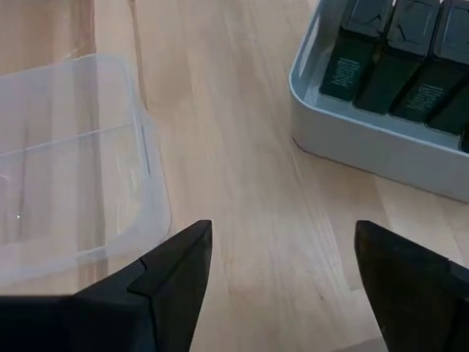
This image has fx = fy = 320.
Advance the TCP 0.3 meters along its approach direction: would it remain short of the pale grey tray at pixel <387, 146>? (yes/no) No.
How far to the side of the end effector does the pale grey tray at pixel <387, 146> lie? 82 millimeters right.
